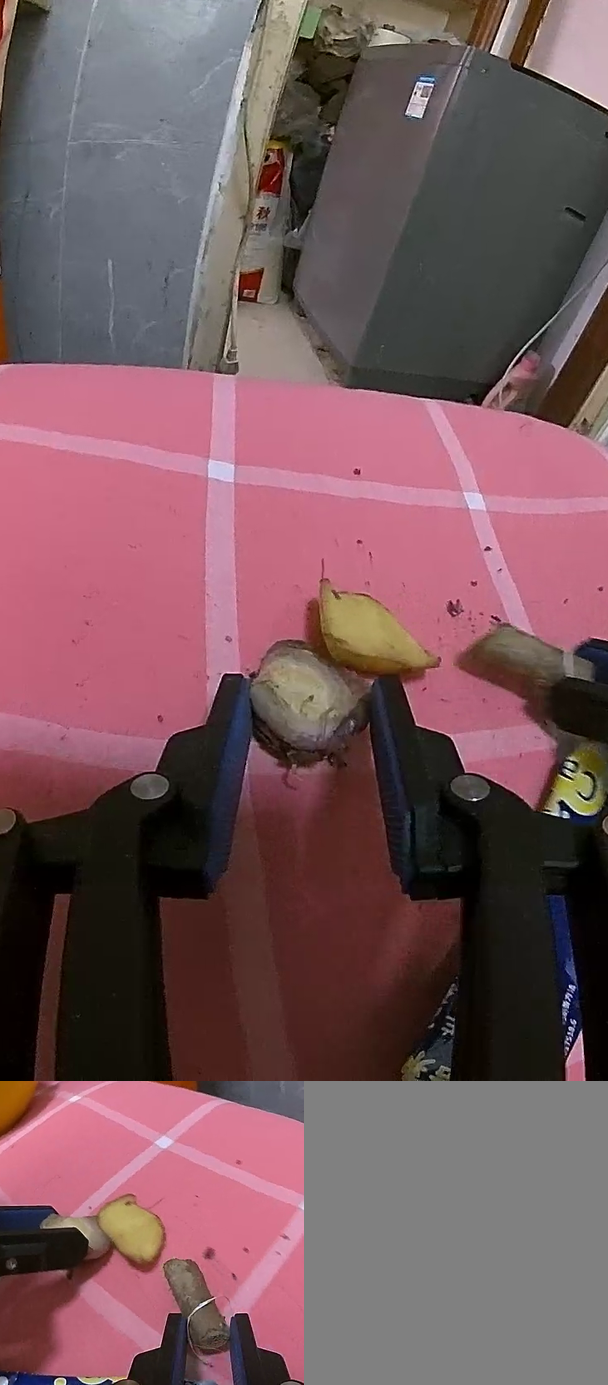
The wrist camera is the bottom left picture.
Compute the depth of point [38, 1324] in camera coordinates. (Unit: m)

Estimated at 0.150 m.

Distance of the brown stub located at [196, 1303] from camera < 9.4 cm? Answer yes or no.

no

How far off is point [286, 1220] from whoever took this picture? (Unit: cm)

Its depth is about 16.2 cm.

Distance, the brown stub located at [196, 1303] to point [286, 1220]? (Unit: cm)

7.0 cm or so.

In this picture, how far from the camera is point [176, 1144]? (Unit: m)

0.218 m, roughly.

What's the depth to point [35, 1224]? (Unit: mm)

Somewhere near 168 mm.

